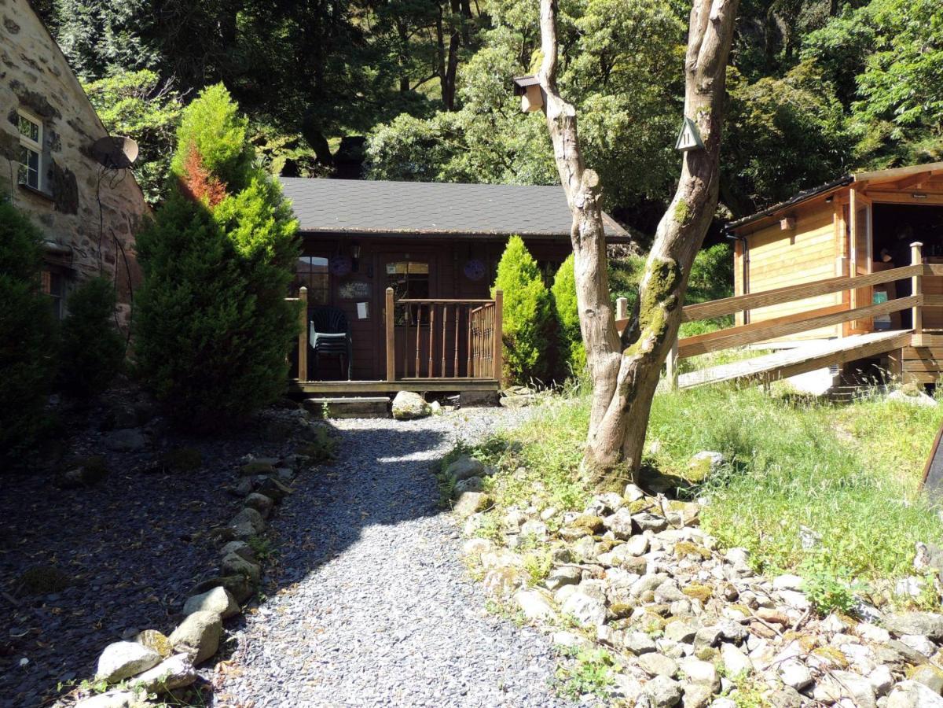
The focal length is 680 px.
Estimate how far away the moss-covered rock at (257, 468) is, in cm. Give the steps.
Edges: (240, 468), (274, 466)
Physical size: about 27.3 cm
Size in the image = sqrt((274 - 240)^2 + (468 - 466)^2) = 34 px
Distance = focal length * physical size / size in the image = 680 * 27.3 / 34 = 546.0 cm
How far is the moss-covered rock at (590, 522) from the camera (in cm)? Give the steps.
Edges: (571, 523), (604, 529)
Physical size: about 21.2 cm
Size in the image = sqrt((604 - 571)^2 + (529 - 523)^2) = 34 px
Distance = focal length * physical size / size in the image = 680 * 21.2 / 34 = 424.0 cm
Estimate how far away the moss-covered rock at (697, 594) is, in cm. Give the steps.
Edges: (682, 590), (712, 593)
Physical size: about 16.2 cm
Size in the image = sqrt((712 - 682)^2 + (593 - 590)^2) = 30 px
Distance = focal length * physical size / size in the image = 680 * 16.2 / 30 = 367.2 cm
